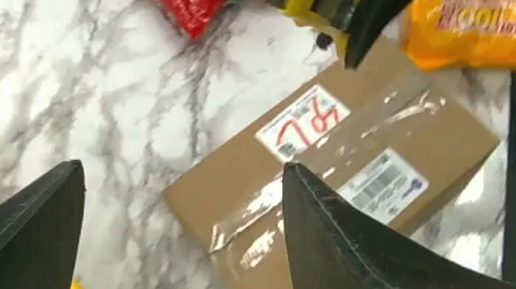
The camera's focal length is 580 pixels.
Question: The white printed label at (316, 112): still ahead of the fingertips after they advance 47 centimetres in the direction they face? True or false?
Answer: False

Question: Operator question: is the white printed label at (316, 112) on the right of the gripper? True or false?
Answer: True

